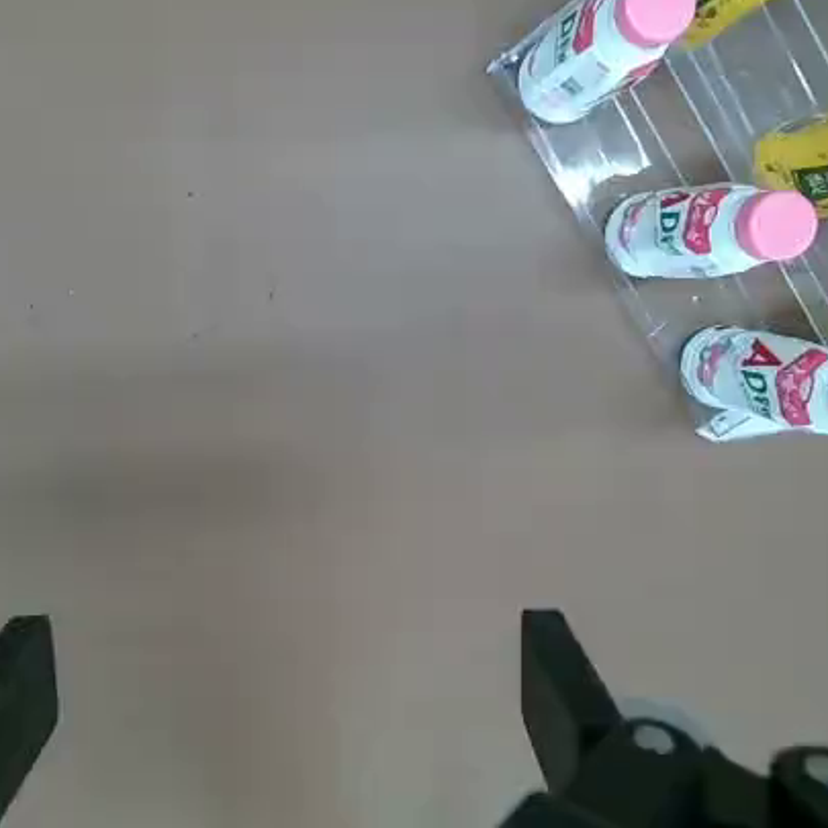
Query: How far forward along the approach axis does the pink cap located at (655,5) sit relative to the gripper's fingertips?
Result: For the fingertips to be even with the pink cap located at (655,5), the arm must advance 29.3 cm.
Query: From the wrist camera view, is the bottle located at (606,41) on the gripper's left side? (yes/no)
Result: No.
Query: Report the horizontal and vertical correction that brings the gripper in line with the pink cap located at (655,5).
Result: For the TCP to aim directly at the pink cap located at (655,5), the required in-plane correction is 17.8 cm right and 20.3 cm up.
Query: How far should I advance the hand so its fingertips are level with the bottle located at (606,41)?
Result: Only counting the approach direction, the bottle located at (606,41) is forward of the fingertip plane by 32.1 cm.
